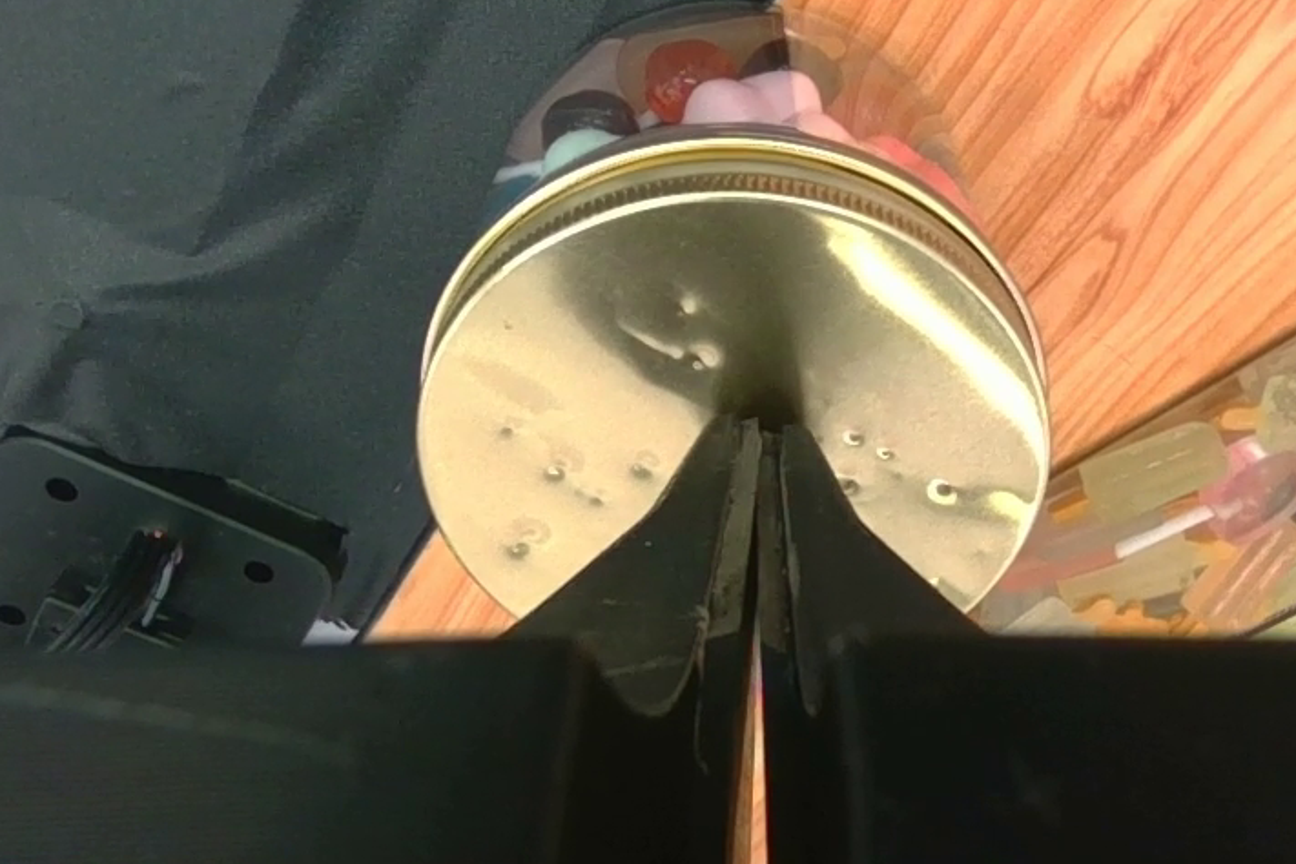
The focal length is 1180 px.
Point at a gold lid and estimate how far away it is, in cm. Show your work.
Position in the image: (735, 272)
Edge pixels: (424, 374), (1040, 364)
Size in pixels = √((1040 - 424)² + (374 - 364)²) = 616 px
Actual size ≈ 7.7 cm
Depth = focal length · actual size / size in pixels = 1180 · 7.7 / 616 = 14.8 cm
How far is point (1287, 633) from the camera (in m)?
0.26
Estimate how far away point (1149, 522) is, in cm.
23.0
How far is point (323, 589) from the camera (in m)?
0.25
